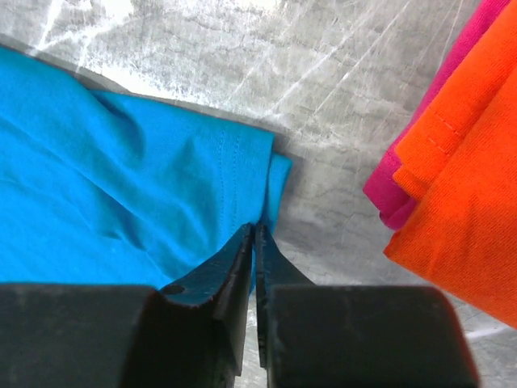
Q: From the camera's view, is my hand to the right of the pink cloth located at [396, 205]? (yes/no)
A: no
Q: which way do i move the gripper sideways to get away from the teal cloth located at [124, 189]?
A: right
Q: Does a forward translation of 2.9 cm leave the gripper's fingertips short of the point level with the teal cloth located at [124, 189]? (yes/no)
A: no
